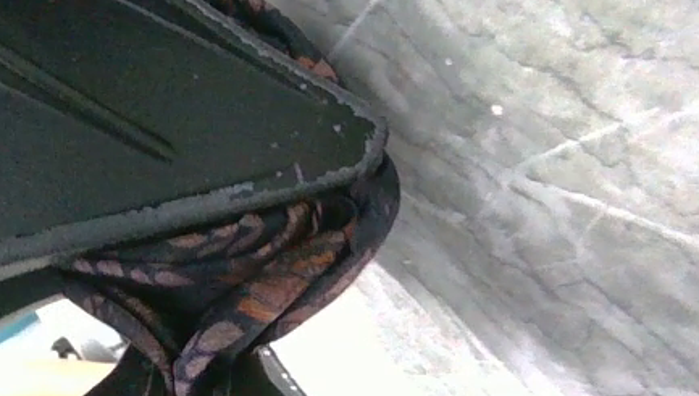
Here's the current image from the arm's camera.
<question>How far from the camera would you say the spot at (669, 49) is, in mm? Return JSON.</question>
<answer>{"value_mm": 82}</answer>
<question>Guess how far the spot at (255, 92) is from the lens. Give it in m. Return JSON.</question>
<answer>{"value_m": 0.112}</answer>
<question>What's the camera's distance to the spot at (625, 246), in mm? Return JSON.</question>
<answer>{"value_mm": 103}</answer>
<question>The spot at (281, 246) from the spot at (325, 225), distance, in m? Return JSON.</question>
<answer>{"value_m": 0.009}</answer>
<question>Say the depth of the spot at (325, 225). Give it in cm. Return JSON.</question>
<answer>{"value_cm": 12.1}</answer>
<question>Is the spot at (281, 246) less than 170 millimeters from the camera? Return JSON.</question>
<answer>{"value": true}</answer>
